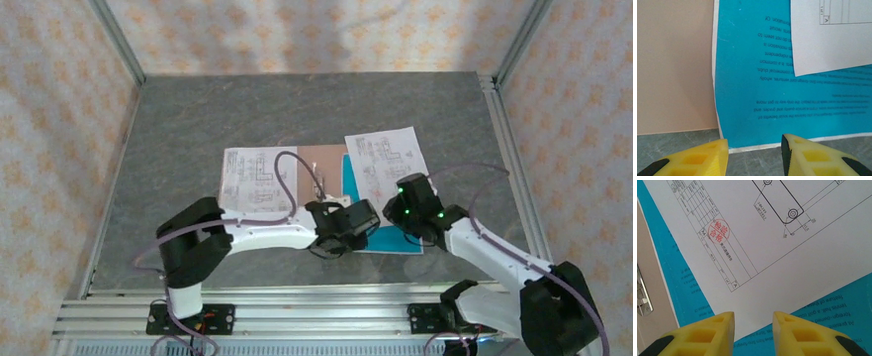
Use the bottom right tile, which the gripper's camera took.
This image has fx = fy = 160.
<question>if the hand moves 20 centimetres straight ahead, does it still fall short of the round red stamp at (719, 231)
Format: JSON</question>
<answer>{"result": false}</answer>
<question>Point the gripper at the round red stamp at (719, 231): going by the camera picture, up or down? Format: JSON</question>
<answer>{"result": "up"}</answer>
